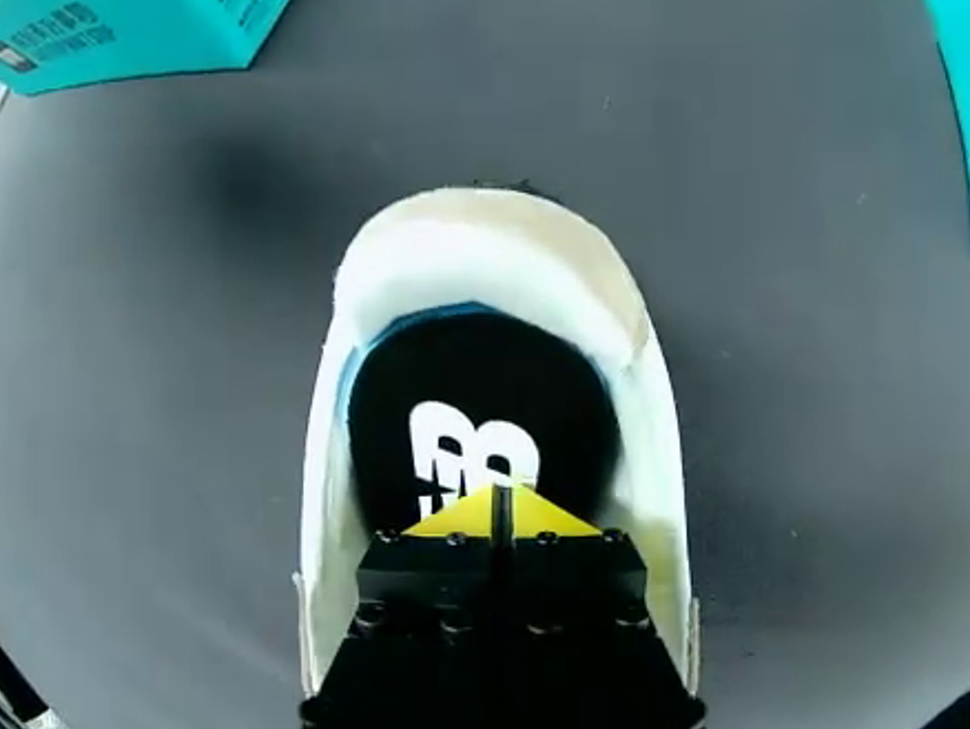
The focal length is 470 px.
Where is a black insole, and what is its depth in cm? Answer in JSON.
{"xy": [486, 366], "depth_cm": 9.2}
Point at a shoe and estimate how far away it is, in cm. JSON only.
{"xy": [421, 413], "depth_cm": 9.8}
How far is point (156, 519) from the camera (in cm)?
17.8
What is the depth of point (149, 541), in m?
0.18
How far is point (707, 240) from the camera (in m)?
0.17
